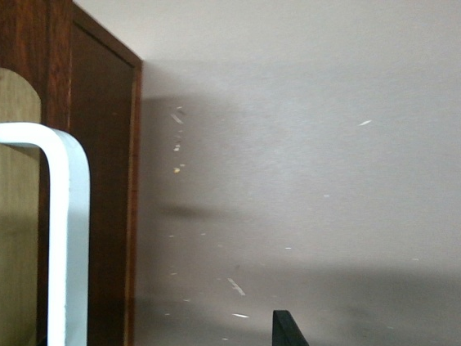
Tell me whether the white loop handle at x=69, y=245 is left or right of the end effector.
left
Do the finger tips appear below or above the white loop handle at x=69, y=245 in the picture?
below
